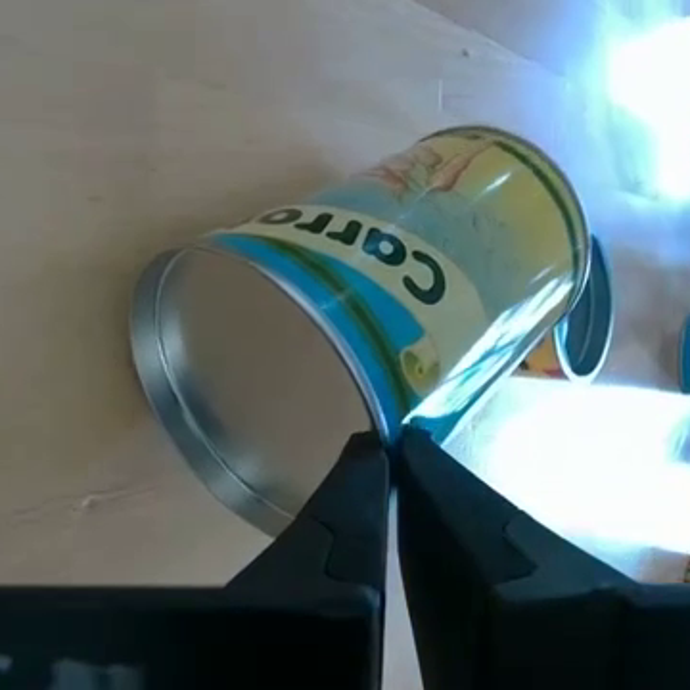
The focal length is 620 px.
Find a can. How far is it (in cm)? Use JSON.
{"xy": [342, 317], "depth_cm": 10.3}
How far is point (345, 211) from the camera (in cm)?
12.1
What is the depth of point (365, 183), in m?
0.133
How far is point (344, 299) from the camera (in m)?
0.105
